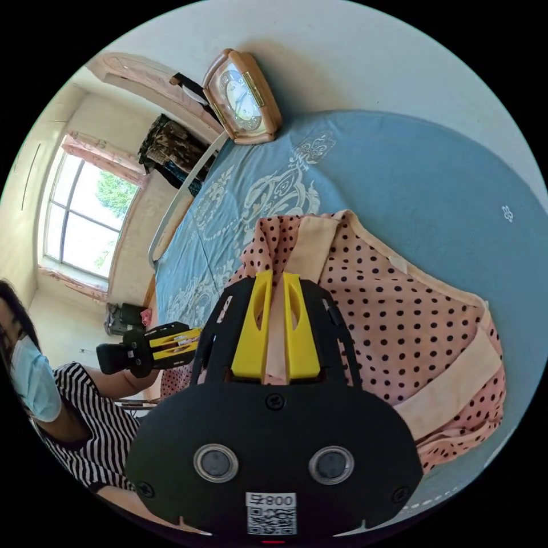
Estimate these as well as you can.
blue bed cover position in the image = <399, 171>
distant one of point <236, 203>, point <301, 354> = Point <236, 203>
